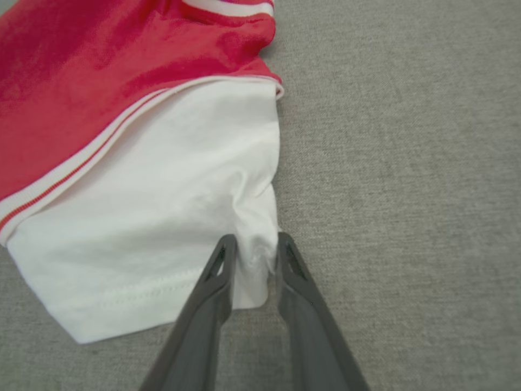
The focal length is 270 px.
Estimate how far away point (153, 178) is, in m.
0.11
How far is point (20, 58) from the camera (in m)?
0.16
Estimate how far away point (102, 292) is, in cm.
10.0
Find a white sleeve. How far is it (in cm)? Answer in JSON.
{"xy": [148, 216], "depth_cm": 10.0}
